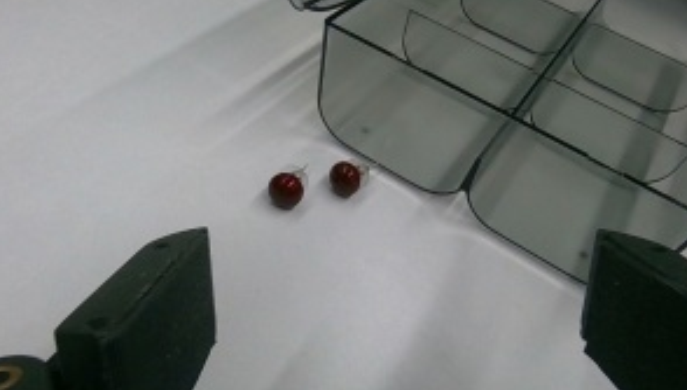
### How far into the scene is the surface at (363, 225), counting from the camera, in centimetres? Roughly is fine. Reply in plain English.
The distance from the camera to the surface at (363, 225) is 17 cm.

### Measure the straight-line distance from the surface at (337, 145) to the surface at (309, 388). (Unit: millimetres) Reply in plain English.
From the surface at (337, 145) to the surface at (309, 388) it is 92 mm.

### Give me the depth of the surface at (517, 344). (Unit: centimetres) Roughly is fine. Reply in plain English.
The depth of the surface at (517, 344) is 15 cm.

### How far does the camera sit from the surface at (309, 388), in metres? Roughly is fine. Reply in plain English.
The distance between the lens and the surface at (309, 388) is 0.13 m.

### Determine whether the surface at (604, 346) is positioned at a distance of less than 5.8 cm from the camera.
no

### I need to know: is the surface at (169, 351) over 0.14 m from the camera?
no

